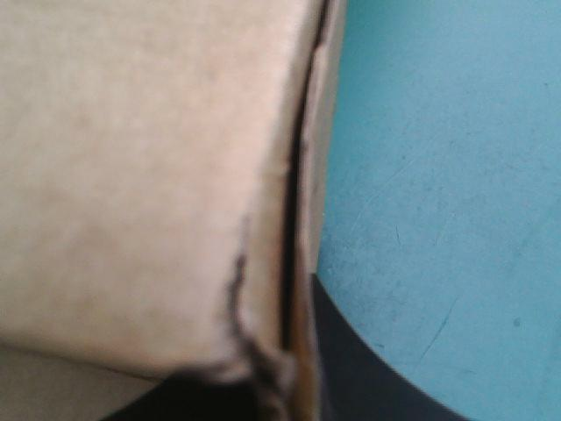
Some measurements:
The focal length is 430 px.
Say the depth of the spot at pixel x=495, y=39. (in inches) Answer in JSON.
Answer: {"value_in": 13.1}
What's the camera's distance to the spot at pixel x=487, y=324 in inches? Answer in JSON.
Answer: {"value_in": 9.3}
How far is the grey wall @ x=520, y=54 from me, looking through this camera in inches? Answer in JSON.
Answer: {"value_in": null}
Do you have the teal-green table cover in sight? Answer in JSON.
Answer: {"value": true}
